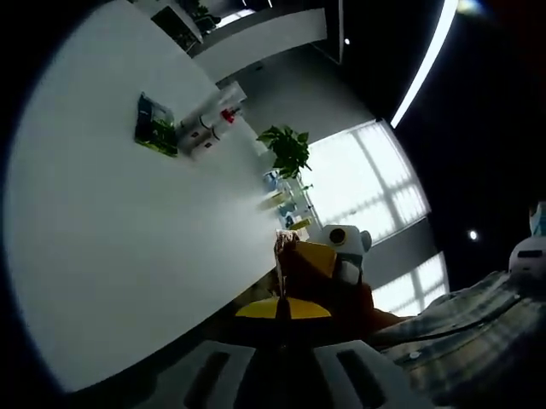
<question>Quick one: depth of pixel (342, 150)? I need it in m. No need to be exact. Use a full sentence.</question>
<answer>The distance from the camera to pixel (342, 150) is 2.5 m.</answer>
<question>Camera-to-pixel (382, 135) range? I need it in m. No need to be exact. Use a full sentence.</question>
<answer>The distance between the lens and pixel (382, 135) is 2.3 m.</answer>
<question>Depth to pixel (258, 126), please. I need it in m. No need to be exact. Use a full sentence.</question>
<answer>The picture puts pixel (258, 126) at a depth of 2.6 m.</answer>
